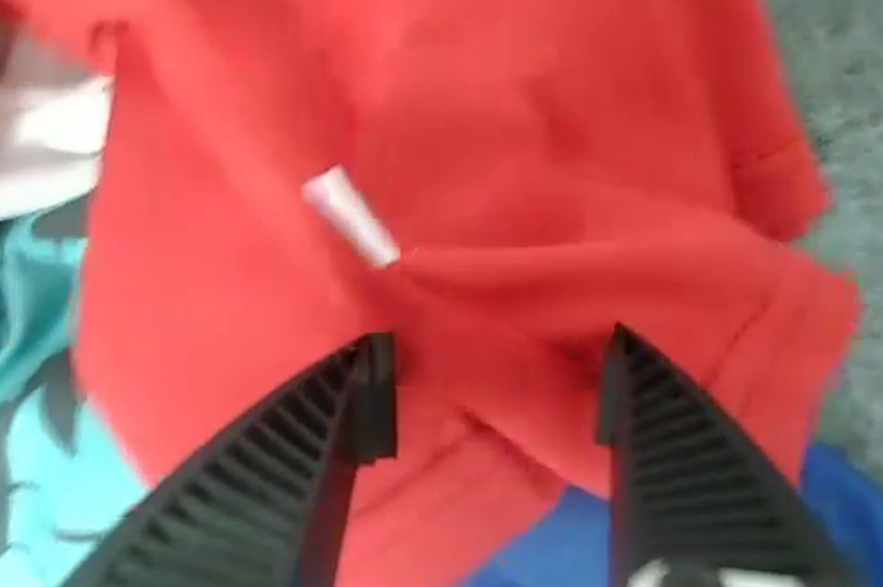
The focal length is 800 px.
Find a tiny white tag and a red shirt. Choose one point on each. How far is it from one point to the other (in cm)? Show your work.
Tiny white tag: at (330, 191), depth ≈ 11.9 cm
Red shirt: at (481, 0), depth ≈ 13.2 cm
Difference in the image plane ≈ 3.9 cm
Depth difference = 13.2 − 11.9 = 1.3 cm
Total distance = √(difference in the image plane² + depth difference²) = √(3.9² + 1.3²) = 4.1 cm
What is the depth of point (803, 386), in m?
0.138
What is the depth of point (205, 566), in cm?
8.2
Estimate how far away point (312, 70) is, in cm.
12.6
